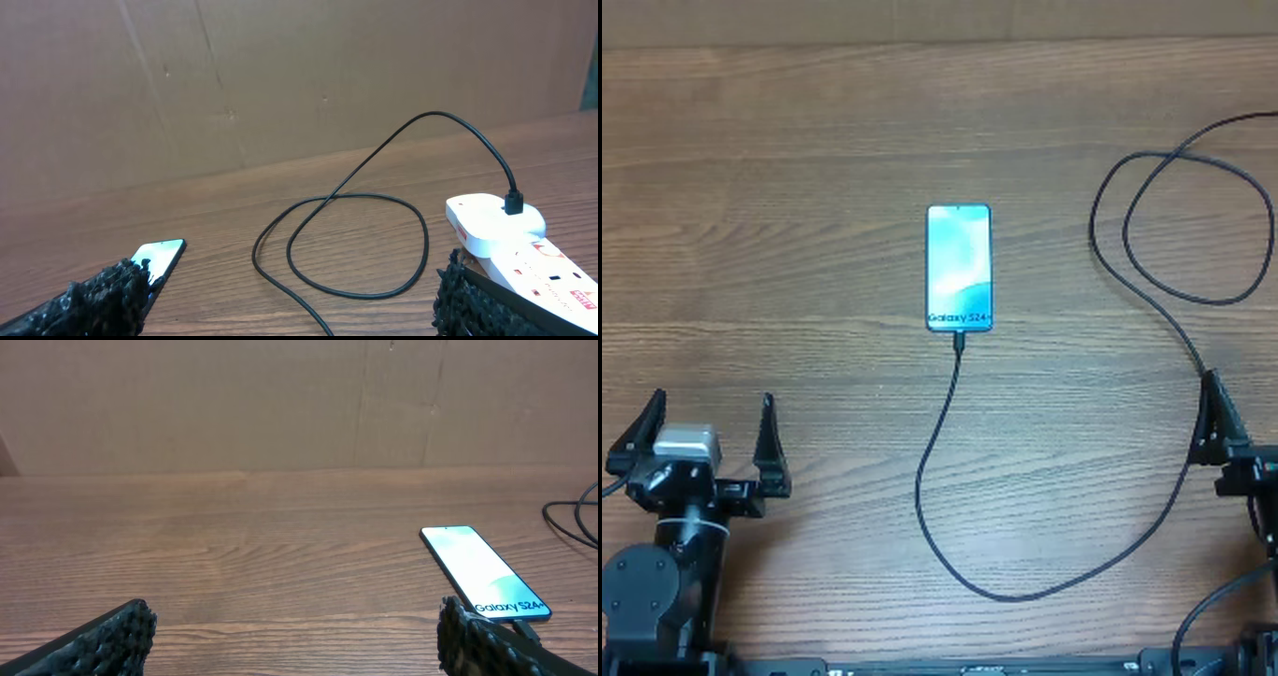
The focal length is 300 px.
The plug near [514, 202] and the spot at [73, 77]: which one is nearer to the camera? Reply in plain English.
Looking at the plug near [514, 202] and the spot at [73, 77], the camera sits closer to the plug near [514, 202].
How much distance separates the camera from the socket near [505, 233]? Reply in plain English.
The range from the camera to the socket near [505, 233] is 27.0 cm.
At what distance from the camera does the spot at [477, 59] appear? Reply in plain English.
The spot at [477, 59] sits 54.2 cm from the camera.
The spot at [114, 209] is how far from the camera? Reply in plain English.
The spot at [114, 209] has a depth from the camera of 60.8 cm.
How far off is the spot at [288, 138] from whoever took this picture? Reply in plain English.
Seen from the camera, the spot at [288, 138] lies at a depth of 63.0 cm.
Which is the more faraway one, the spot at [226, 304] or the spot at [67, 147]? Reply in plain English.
Ranking the spot at [226, 304] and the spot at [67, 147] by depth, the farther comes out as the spot at [67, 147].
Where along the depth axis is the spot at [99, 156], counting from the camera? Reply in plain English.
The range from the camera to the spot at [99, 156] is 67.6 cm.
